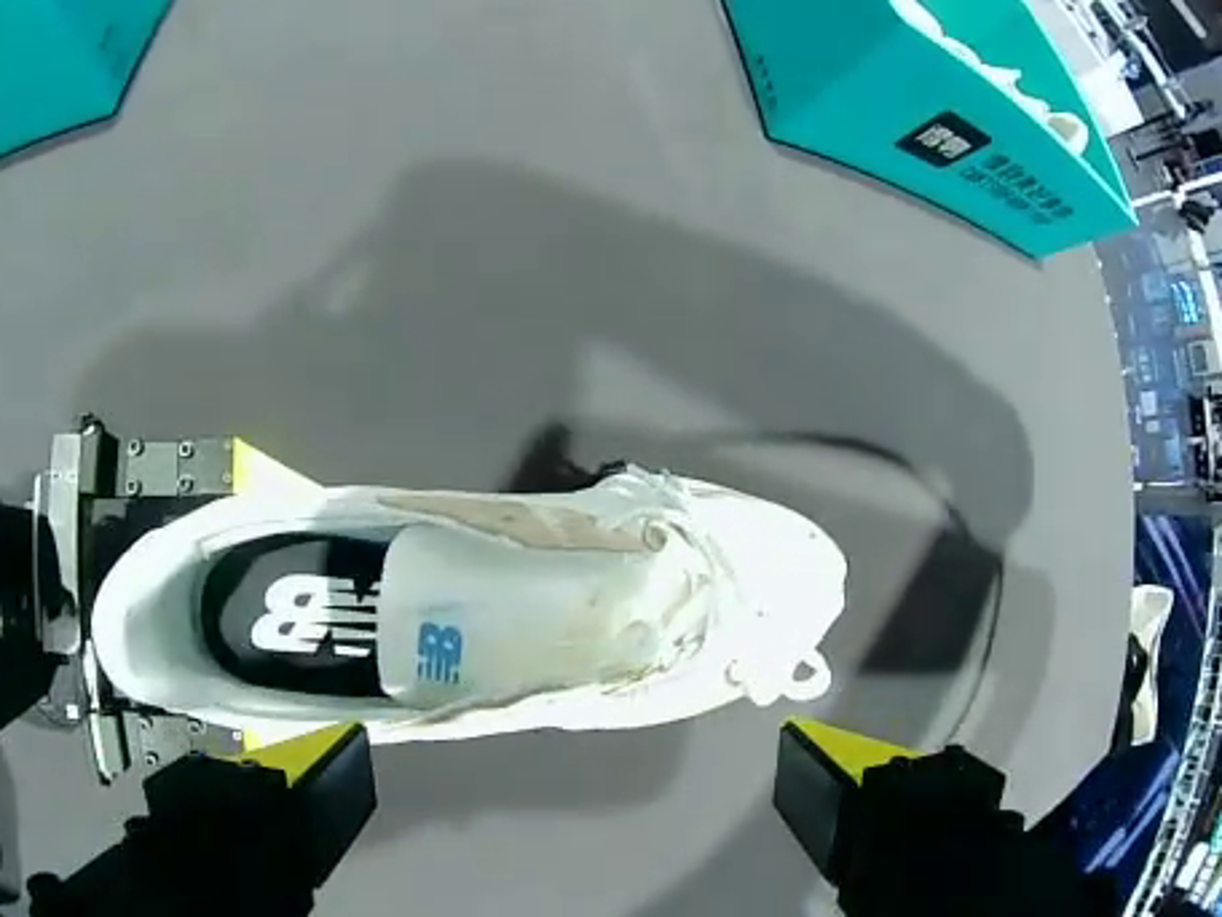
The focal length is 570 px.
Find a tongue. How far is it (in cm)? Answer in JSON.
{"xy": [481, 628], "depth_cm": 16.3}
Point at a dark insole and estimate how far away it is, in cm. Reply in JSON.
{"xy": [272, 612], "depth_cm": 18.4}
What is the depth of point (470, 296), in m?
0.245
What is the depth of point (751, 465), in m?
0.286
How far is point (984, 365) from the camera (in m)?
0.350
